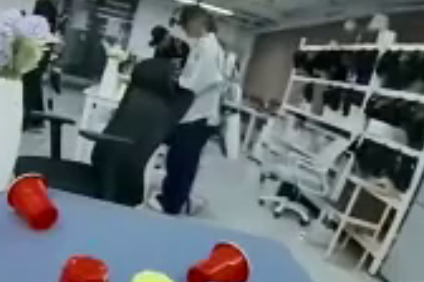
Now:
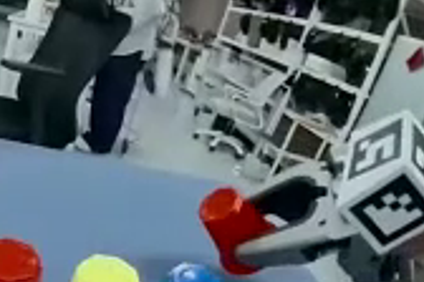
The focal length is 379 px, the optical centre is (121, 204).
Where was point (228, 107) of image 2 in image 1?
[293, 173]
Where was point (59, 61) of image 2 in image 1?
[129, 131]
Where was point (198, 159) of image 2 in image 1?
[263, 224]
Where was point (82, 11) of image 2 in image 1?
[149, 86]
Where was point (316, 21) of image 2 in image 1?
[376, 87]
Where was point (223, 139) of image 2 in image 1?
[288, 205]
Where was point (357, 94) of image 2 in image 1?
[419, 157]
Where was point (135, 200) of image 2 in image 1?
[186, 247]
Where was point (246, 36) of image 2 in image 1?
[309, 104]
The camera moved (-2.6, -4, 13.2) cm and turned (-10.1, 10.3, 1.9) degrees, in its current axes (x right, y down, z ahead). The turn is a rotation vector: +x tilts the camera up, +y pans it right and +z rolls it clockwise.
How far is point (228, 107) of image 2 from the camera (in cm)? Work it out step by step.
Same point in image 1: (293, 173)
Lens distortion: too large to triangulate
Estimated depth ≈ 368.0 cm
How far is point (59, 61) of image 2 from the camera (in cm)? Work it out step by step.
Same point in image 1: (129, 131)
Lens distortion: too large to triangulate
Estimated depth ≈ 162.8 cm
